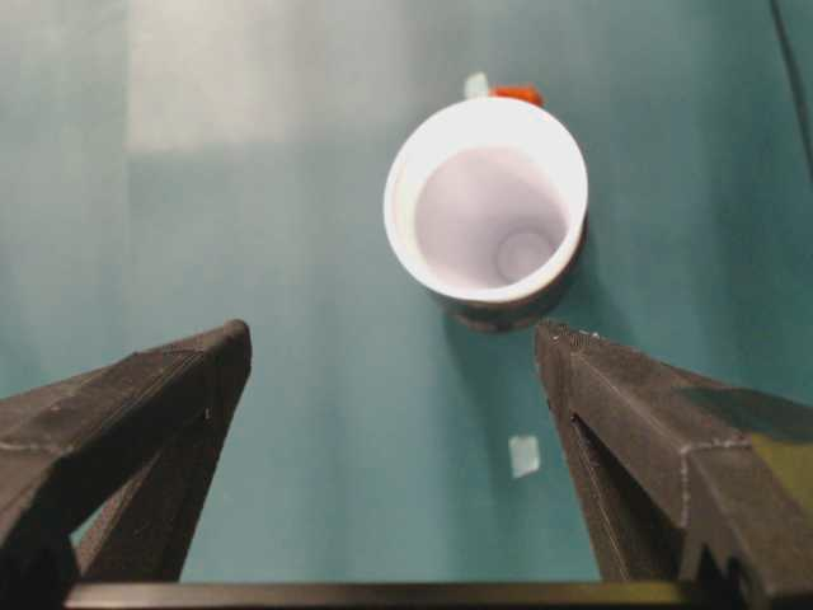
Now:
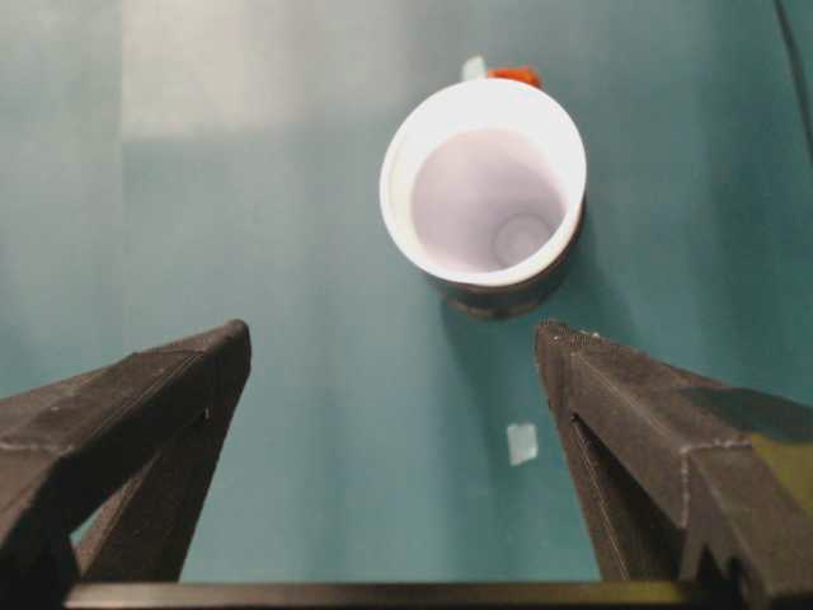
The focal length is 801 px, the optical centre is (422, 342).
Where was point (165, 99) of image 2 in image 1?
[171, 113]
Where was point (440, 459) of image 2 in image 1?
[442, 470]
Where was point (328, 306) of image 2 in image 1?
[332, 318]
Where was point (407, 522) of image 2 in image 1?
[410, 532]
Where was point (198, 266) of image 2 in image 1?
[204, 278]
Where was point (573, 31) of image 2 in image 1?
[574, 44]
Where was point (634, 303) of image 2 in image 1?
[634, 314]
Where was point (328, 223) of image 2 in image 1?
[331, 235]
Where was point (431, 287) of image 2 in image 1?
[433, 301]
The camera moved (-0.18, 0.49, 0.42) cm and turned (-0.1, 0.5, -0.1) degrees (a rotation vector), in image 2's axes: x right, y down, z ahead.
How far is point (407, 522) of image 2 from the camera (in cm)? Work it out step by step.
Match in image 1: (410, 532)
Lens distortion: small
With the camera's turn undone = (410, 532) rotated by (0.1, -0.5, 0.1) degrees = (403, 531)
Disparity in y = 531 - 522 = 9 px, too small to triangulate
Estimated depth ~ 35.0 cm
